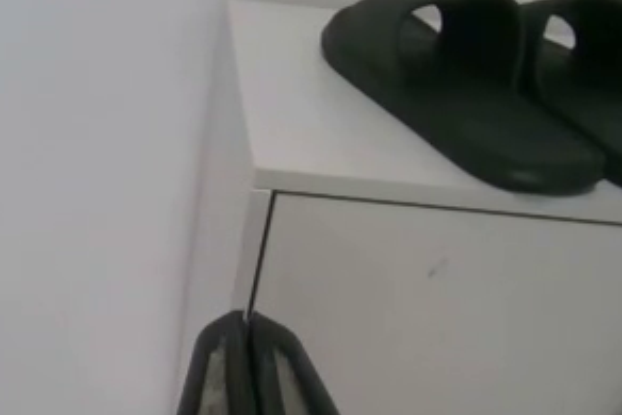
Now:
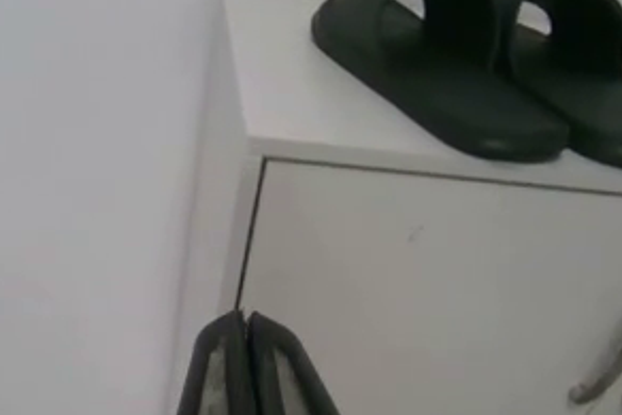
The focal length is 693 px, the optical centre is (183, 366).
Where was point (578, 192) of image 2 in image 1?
[612, 226]
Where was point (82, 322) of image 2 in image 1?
[81, 342]
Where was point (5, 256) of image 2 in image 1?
[0, 275]
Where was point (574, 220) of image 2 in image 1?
[607, 255]
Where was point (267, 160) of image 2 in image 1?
[276, 193]
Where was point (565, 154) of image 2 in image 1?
[600, 185]
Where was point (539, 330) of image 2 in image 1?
[567, 369]
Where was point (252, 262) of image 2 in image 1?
[259, 301]
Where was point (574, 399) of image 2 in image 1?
out of view
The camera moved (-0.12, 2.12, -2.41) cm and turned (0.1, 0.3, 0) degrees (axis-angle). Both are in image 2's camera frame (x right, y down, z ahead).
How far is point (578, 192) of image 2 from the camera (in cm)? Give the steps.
Same point in image 1: (612, 226)
Lens distortion: too large to triangulate
Depth by eye ≈ 31.2 cm
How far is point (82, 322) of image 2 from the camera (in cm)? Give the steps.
Same point in image 1: (81, 342)
Lens distortion: small
Corrected for the turn = (81, 342) rotated by (-0.1, -0.3, 0) degrees = (77, 343)
Parallax in y = 343 − 322 = 21 px
Pixels from centre = 343 − 366 = -23 px
Depth = (focal length × move down − pixels from centre × move ahead) / parallax = (693 × 2.12 − (-23) × (-2.41)) / 21 = (1469.16 − 55.43) / 21 = 1413.73 / 21 = 67.3 cm
